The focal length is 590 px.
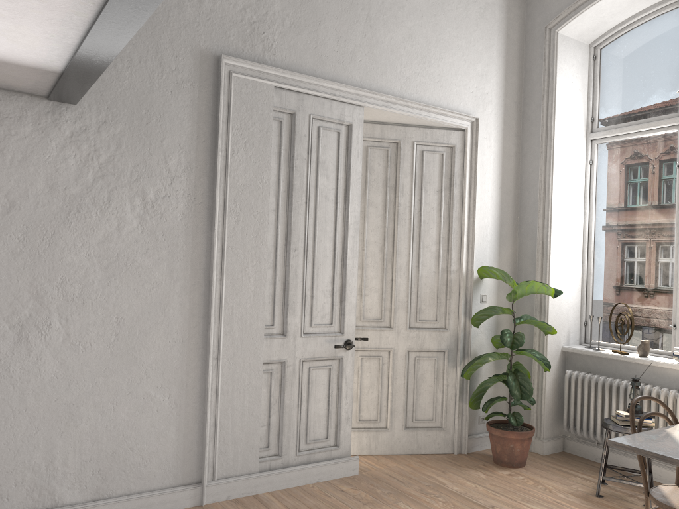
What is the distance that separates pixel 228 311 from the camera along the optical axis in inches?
154

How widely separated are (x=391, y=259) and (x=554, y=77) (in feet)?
7.18

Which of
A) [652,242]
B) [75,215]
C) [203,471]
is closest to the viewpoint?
[75,215]

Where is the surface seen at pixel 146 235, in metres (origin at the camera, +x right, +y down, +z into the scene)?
(-1.19, -0.15, 3.62)

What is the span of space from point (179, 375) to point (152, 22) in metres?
2.21

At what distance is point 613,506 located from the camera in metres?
4.06

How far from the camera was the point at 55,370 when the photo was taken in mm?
3345

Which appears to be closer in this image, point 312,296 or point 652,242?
point 312,296

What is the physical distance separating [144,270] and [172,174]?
24.6 inches

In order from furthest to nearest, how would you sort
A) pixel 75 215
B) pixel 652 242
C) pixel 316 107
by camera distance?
pixel 652 242
pixel 316 107
pixel 75 215

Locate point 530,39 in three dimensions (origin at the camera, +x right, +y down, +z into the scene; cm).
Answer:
(178, -204, 546)

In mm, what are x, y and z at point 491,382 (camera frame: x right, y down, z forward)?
(1285, 1041, 4966)

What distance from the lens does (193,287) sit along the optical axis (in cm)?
378

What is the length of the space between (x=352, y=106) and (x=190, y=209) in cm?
152

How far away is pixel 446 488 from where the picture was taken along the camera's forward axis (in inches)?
168

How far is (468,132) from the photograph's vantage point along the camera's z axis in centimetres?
510

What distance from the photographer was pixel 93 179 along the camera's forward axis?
11.3ft

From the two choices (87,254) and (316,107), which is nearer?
(87,254)

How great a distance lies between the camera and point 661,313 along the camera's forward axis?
4860 millimetres

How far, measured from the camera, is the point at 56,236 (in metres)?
3.34

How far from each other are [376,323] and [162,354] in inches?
76.1

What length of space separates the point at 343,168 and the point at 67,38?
2.36 metres

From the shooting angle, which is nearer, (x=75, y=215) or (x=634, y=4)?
(x=75, y=215)
